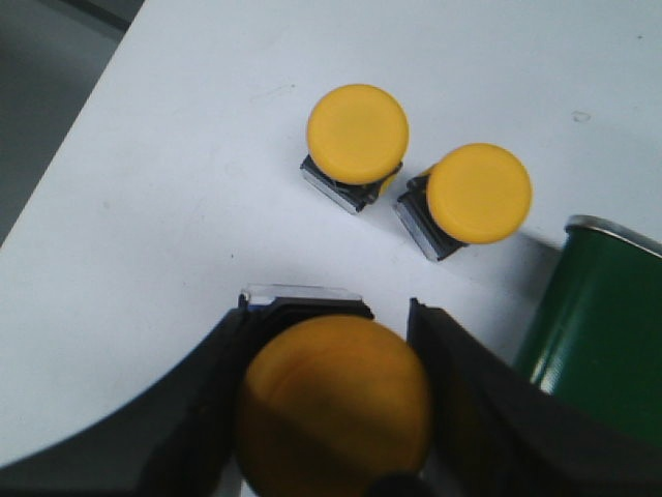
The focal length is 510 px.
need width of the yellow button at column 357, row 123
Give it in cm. I'd say 4 cm.
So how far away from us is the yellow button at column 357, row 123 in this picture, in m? Somewhere near 0.19 m.
